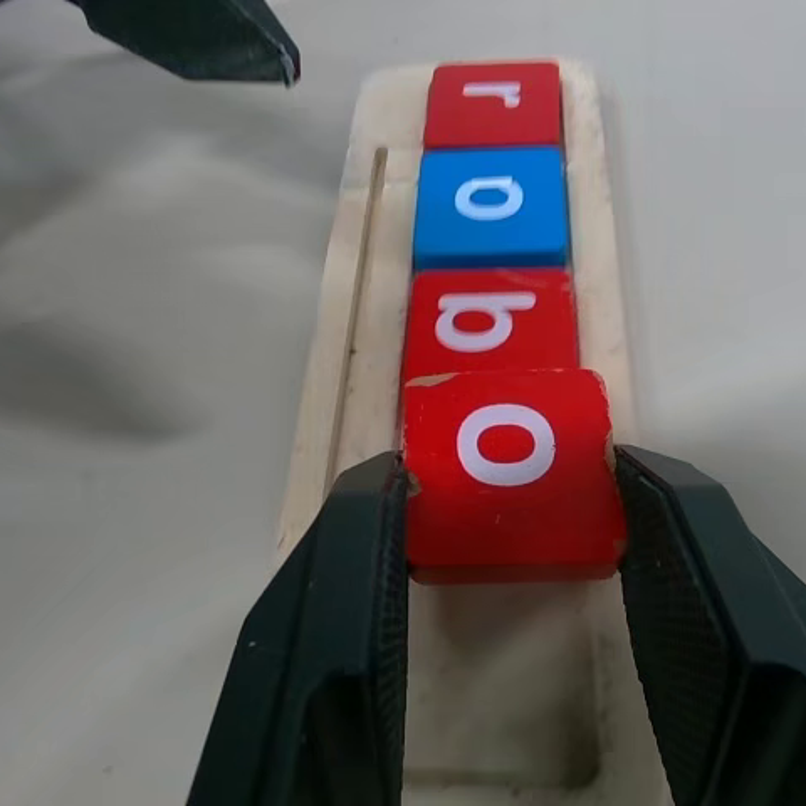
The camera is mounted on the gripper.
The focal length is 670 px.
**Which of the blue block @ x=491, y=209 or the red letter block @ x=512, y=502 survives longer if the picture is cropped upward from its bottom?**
the blue block

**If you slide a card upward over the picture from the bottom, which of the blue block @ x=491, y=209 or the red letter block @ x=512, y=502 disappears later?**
the blue block

